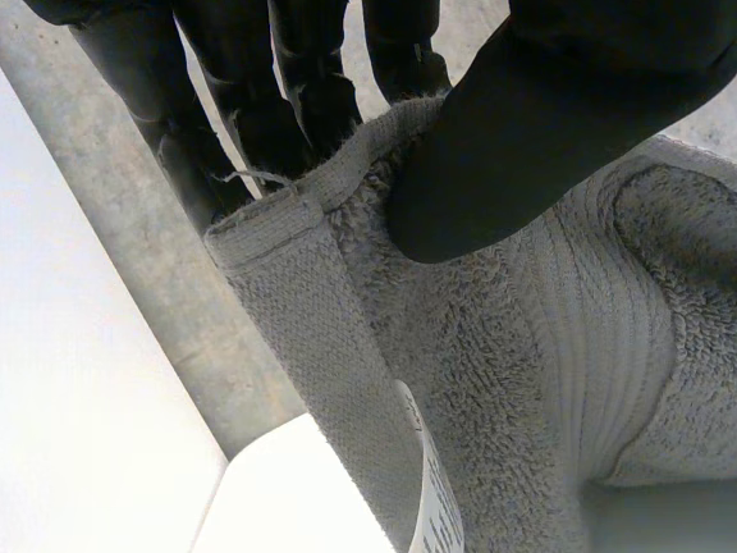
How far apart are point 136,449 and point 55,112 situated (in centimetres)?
41.3

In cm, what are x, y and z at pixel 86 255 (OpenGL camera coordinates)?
(-31.1, 2.3, -55.8)

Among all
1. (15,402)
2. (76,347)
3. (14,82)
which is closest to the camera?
(15,402)

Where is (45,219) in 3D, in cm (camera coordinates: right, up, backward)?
(-32.6, 5.8, -51.0)

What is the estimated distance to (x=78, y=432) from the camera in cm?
40.8

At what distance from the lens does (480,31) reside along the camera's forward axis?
630 mm

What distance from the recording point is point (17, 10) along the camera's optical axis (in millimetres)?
589

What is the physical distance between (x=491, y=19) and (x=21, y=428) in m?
0.651

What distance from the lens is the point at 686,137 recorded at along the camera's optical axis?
666 mm

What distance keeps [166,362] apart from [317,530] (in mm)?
304

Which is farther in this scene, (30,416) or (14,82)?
(14,82)

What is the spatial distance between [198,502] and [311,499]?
0.461 ft

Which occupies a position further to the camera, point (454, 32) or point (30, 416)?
point (454, 32)

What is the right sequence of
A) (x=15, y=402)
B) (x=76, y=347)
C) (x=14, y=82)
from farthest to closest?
(x=14, y=82) → (x=76, y=347) → (x=15, y=402)

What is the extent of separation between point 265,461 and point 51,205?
1.198ft

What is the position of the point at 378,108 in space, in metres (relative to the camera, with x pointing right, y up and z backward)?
(0.012, 0.213, -0.632)

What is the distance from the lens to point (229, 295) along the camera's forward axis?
644 millimetres

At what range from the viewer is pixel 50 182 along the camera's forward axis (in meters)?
0.557

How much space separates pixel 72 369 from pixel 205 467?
0.209 meters

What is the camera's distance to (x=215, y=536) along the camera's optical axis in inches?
18.62

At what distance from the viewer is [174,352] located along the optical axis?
641 millimetres

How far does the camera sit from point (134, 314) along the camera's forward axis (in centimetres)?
60.0
